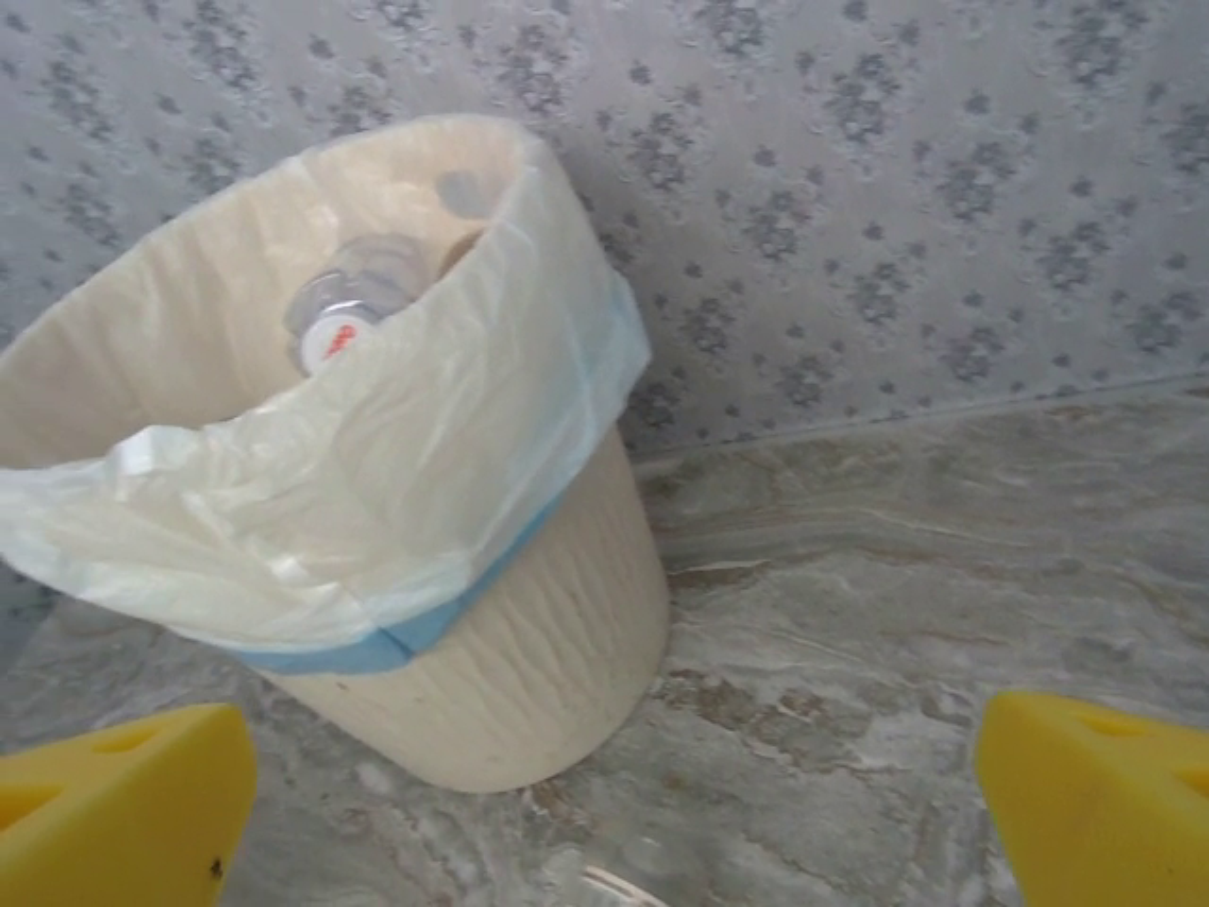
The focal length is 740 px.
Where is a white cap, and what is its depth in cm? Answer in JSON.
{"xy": [346, 322], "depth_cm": 27.9}
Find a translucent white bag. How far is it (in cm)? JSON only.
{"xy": [312, 524], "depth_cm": 23.0}
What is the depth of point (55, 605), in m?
0.71
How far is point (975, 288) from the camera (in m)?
0.48
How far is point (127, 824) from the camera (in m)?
0.07
